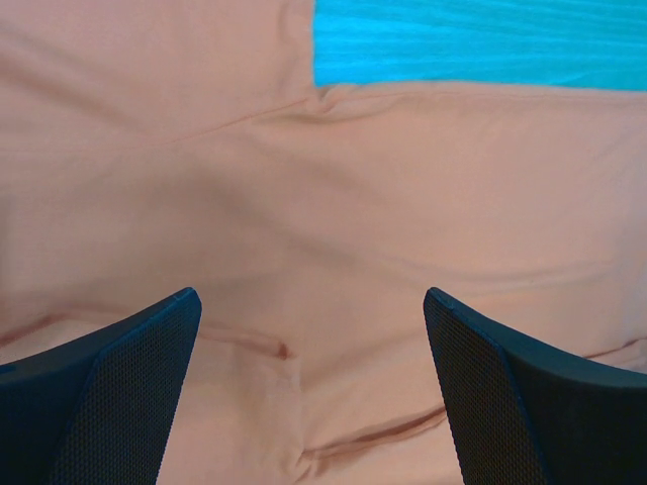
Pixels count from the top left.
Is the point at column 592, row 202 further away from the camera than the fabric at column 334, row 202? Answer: Yes.
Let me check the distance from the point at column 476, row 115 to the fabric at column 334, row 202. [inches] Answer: 5 inches.
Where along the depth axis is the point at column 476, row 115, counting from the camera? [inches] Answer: 11 inches.
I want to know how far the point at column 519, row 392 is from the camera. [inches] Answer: 3 inches.
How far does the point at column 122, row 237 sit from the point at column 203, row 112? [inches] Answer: 3 inches.
